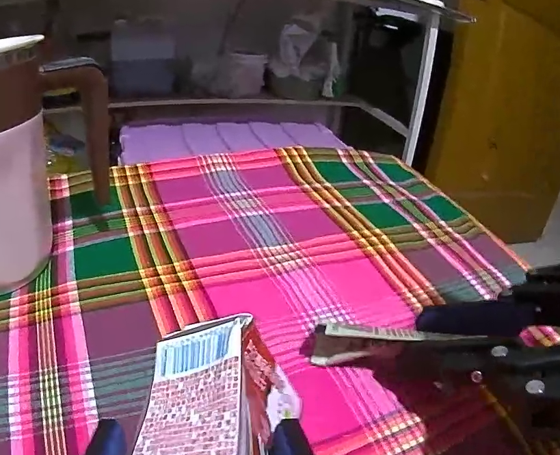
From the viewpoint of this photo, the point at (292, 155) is 38.3cm away.
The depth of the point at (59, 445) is 13.1cm.
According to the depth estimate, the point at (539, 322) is 17.4cm from the camera.
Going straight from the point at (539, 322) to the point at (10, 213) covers 27.0cm.
